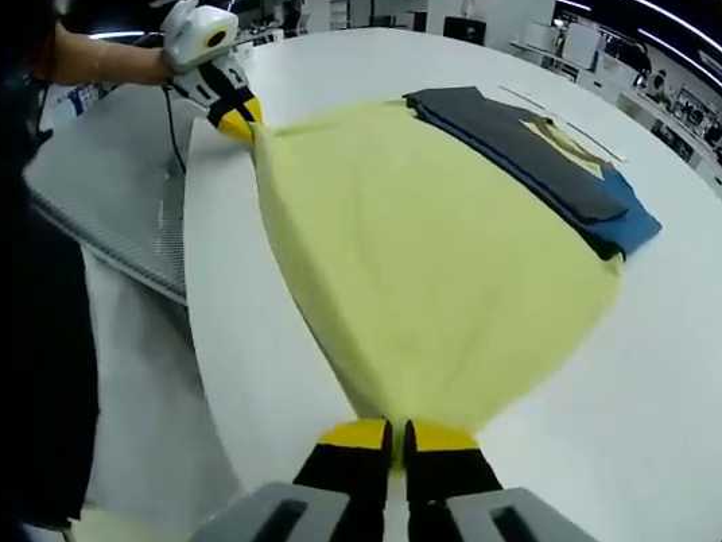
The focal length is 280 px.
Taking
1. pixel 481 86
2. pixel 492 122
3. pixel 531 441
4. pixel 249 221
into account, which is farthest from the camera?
pixel 481 86

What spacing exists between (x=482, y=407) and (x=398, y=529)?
74 mm

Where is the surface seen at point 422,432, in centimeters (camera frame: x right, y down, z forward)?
(2.1, 5.9, 9.1)

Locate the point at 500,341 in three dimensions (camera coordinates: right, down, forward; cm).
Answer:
(7.5, 3.8, 13.8)

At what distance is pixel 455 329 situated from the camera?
0.139 m

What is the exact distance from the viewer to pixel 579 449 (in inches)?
3.71

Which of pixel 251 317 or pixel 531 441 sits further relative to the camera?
pixel 251 317

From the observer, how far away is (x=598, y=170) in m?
0.247

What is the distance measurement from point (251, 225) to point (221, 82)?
0.205 meters

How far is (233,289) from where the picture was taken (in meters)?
0.178

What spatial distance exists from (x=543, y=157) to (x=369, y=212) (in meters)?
0.209

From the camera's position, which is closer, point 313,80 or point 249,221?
point 249,221

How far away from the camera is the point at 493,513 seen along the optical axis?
0.041 meters

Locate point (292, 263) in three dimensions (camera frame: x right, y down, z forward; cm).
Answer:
(-4.4, -0.5, 18.2)

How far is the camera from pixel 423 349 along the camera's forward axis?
132 mm

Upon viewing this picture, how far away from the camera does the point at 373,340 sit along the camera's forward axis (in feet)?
0.450

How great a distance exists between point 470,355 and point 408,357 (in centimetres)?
3.3

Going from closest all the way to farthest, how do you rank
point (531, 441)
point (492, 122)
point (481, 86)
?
point (531, 441)
point (492, 122)
point (481, 86)

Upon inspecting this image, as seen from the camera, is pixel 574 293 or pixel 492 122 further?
pixel 492 122

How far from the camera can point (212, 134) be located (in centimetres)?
35.3

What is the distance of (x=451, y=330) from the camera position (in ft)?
0.456

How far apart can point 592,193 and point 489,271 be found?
177 mm

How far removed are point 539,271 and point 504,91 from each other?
0.464 m
